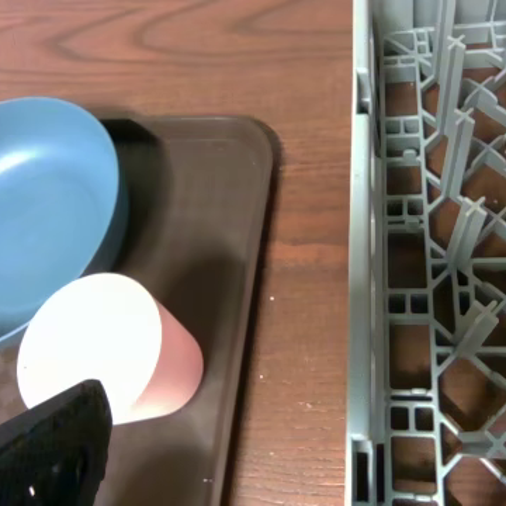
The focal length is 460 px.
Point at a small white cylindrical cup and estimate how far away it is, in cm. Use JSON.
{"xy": [104, 336], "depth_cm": 22.5}
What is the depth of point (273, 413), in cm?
28.3
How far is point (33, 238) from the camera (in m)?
0.36
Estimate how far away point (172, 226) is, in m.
0.35
